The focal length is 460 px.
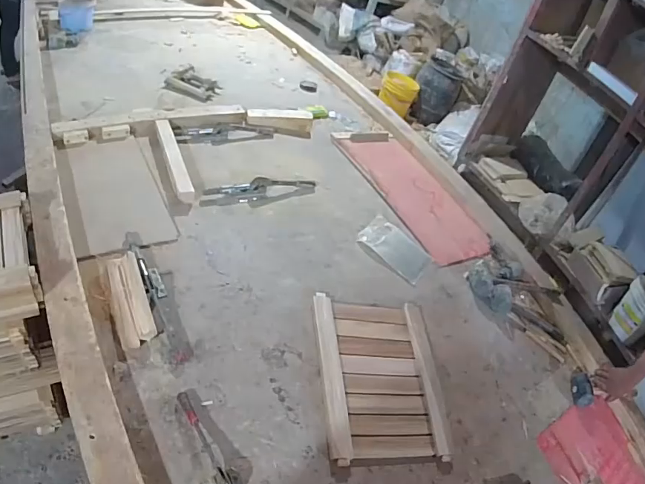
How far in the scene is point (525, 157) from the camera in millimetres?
3411

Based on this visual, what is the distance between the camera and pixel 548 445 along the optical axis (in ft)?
3.386

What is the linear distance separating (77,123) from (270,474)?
1.234m

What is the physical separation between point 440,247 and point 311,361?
25.41 inches

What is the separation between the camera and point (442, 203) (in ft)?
5.294

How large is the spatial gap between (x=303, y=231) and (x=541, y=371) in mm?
826

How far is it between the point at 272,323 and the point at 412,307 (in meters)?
0.406

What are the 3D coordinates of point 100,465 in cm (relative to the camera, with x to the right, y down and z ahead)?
(-36.9, 37.6, 63.7)

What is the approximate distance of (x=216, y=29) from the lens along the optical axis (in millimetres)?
2279

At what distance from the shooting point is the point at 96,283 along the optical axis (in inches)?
37.30

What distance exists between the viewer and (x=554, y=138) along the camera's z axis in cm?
368.4

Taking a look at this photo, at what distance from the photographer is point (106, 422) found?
2.298ft

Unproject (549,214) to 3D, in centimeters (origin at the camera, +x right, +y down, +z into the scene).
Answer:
(156.3, -22.4, 285.1)

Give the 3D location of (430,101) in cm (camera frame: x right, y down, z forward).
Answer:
(88.7, -113.4, 349.4)

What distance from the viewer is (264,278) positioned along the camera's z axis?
1.123 metres

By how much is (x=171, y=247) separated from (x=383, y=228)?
2.095ft

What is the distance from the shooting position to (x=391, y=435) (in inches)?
35.57
